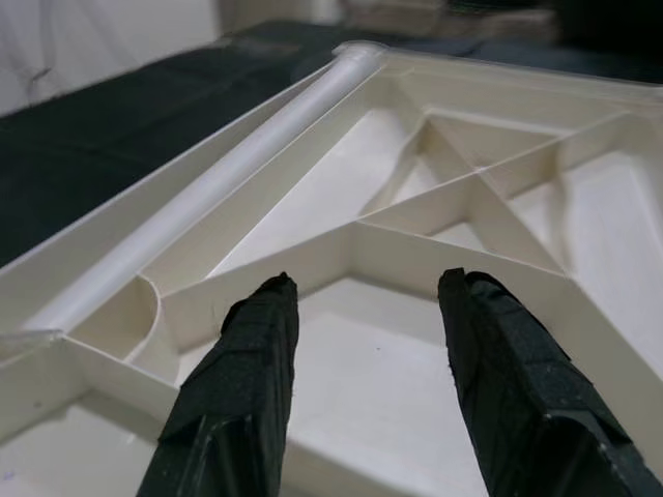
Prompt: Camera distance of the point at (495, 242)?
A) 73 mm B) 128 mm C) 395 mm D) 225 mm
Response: D

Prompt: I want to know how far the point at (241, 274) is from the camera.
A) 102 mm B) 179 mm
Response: B

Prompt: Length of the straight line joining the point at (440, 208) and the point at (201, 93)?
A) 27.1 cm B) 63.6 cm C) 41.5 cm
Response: C

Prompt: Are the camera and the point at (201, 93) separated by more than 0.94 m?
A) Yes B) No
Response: B

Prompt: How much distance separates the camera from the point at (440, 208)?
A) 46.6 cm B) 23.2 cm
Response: B

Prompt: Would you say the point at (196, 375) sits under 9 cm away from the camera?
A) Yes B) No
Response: A

